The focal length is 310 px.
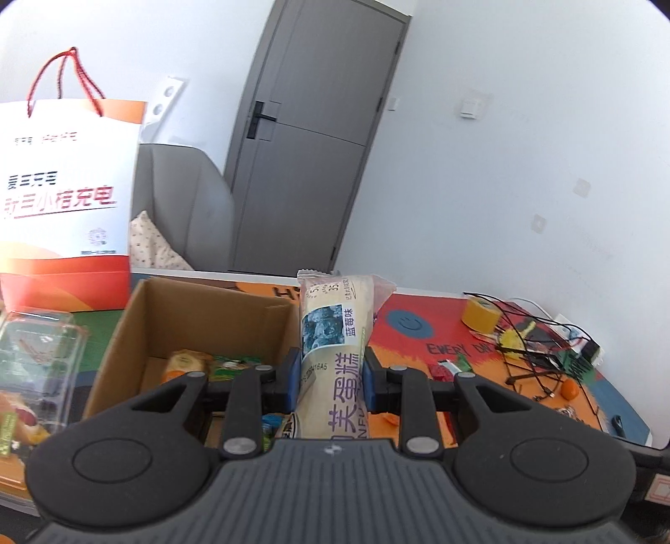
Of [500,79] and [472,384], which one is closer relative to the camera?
[472,384]

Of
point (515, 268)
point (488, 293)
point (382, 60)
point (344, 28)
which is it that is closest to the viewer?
point (515, 268)

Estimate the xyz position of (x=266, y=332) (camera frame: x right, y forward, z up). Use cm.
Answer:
(-6.7, 31.5, -5.4)

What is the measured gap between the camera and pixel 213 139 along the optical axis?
5.224 ft

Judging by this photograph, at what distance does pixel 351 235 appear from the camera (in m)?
2.08

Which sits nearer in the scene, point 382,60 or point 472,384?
point 472,384

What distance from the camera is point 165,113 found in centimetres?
137.6

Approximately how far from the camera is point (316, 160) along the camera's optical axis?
6.112 feet

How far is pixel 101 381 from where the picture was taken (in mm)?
149

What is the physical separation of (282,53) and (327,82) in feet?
1.10

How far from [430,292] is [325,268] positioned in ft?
5.21

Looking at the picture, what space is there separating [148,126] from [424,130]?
1.48 meters

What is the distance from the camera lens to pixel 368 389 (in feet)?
0.36

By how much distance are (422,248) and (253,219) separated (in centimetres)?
107.7

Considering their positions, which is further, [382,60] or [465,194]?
[382,60]

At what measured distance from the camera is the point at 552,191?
786 millimetres

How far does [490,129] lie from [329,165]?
1101mm

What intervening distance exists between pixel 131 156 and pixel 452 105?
55.78 inches

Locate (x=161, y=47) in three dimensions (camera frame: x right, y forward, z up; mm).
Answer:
(-954, 1179, 1304)

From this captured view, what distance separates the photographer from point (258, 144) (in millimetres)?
1694

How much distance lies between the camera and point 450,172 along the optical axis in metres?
1.24

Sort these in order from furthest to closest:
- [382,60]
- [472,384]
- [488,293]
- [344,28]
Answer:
[382,60], [344,28], [488,293], [472,384]

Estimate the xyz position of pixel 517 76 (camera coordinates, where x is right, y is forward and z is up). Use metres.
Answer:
(0.731, 0.860, 0.801)
